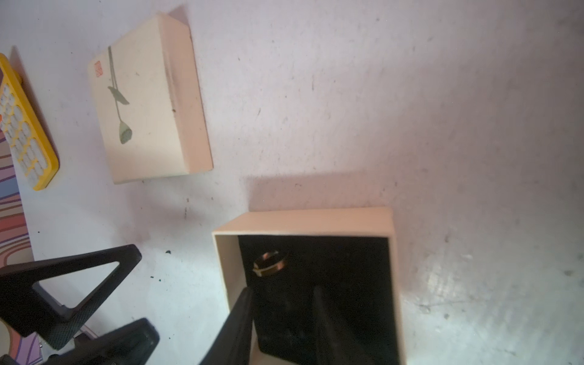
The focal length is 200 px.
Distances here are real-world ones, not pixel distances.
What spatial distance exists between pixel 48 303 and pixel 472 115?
0.920 ft

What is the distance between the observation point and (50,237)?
0.990 feet

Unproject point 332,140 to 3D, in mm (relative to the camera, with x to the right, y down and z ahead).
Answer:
(27, -21, 110)

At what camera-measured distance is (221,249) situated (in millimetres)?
115

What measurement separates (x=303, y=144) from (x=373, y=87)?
4.3 cm

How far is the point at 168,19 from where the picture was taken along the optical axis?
127mm

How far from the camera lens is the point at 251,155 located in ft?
0.43

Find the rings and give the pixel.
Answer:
(269, 263)

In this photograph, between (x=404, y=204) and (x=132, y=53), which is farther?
(x=132, y=53)

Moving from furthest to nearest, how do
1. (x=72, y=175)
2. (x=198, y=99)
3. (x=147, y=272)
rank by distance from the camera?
(x=72, y=175)
(x=147, y=272)
(x=198, y=99)

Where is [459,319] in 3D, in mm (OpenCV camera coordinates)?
(85, 62, 99)

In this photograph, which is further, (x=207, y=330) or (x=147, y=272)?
(x=147, y=272)

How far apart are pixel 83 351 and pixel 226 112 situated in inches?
5.14

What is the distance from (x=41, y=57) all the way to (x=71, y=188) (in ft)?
0.46

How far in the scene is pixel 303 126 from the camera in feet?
0.38

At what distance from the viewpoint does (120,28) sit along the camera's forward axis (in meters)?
0.17

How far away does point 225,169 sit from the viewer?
14.4 centimetres

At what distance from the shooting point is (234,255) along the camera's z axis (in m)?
0.12
